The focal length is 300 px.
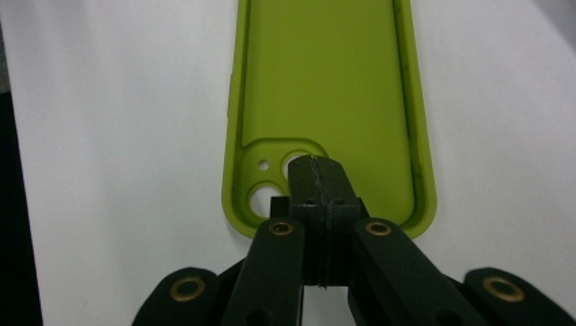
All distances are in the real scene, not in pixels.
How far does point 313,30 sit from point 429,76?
5.6 cm

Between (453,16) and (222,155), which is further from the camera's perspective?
(453,16)

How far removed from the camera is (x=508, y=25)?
138 millimetres

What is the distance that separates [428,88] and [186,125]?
10.7 centimetres

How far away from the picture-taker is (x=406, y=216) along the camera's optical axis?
0.351 feet

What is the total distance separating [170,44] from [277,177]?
0.281 ft

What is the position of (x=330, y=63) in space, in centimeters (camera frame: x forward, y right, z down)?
(12.5, 1.8, -4.2)

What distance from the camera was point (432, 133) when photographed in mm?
123

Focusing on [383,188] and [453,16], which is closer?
[383,188]

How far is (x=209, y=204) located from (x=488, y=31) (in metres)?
0.149

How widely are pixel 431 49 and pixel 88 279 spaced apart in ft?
0.565

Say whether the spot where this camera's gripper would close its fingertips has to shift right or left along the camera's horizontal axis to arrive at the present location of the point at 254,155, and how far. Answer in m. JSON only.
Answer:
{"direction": "left", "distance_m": 0.021}

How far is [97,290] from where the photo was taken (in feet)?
0.355

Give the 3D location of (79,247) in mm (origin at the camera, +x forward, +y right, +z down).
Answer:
(113, -80, 33)

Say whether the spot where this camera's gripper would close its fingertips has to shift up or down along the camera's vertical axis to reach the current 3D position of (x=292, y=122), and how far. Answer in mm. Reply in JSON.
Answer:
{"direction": "up", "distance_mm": 22}

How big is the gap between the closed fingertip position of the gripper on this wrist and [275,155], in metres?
0.016

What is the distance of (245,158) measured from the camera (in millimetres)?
115

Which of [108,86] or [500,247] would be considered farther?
[108,86]

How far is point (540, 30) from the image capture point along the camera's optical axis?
0.450ft

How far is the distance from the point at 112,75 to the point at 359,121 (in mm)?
113

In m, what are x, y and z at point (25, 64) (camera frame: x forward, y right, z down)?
(0.138, -0.123, -0.046)

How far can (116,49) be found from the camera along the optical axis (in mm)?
139

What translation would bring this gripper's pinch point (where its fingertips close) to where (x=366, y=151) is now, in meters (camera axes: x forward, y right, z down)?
(0.000, 0.021, -0.011)

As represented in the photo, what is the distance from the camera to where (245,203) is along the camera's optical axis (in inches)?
4.35

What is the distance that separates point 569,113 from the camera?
0.125m
